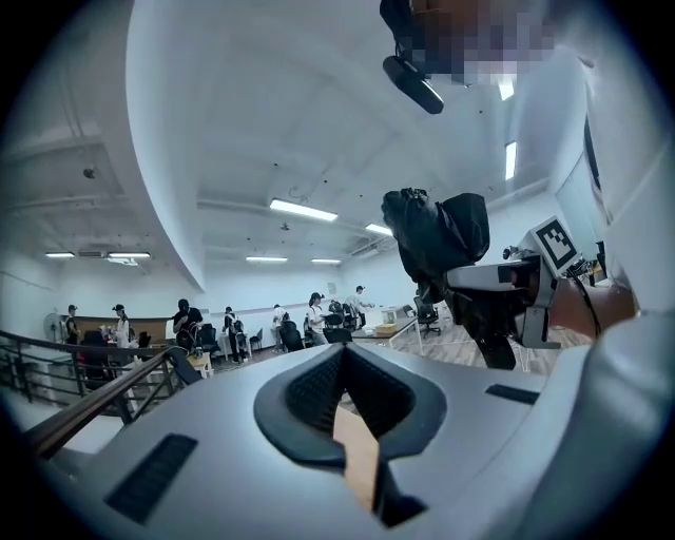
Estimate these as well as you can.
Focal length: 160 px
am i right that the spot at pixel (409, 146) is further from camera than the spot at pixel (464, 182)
no

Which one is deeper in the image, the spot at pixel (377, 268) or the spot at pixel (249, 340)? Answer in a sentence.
Measured from the camera, the farther of the spot at pixel (249, 340) and the spot at pixel (377, 268) is the spot at pixel (377, 268).

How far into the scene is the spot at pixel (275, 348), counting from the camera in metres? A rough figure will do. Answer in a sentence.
The camera's distance to the spot at pixel (275, 348) comes out to 5.1 meters.

